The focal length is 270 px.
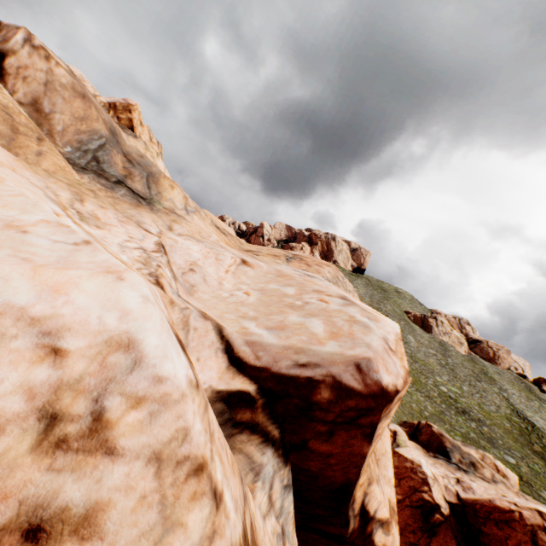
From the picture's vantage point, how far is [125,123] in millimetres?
24906

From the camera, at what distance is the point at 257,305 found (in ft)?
26.9

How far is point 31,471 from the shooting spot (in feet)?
7.23

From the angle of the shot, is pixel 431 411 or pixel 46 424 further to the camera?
pixel 431 411

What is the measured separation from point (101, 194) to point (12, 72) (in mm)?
4880

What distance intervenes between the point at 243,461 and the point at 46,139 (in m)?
11.0

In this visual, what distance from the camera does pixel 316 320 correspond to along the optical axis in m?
7.47

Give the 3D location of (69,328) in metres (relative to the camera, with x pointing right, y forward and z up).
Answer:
(-2.02, 2.71, -0.55)

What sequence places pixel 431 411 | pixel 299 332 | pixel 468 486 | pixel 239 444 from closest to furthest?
pixel 239 444
pixel 299 332
pixel 468 486
pixel 431 411

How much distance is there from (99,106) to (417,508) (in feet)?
92.6

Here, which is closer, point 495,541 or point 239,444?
point 239,444

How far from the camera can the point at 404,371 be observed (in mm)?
6770

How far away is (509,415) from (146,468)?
59.3 meters

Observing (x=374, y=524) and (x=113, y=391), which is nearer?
(x=113, y=391)

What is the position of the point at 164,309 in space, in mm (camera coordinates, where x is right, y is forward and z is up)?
(-1693, 4250, -564)

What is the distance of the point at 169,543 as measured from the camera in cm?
262

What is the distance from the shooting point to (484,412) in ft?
137

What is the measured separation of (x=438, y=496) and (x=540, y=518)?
5.07m

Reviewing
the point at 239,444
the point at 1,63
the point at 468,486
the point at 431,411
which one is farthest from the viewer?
the point at 431,411

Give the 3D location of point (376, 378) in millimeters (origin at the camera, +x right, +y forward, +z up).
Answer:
(2281, 6008, -2319)

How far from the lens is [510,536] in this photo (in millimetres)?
15430

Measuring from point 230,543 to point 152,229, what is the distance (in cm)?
817

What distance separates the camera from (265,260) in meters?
13.9
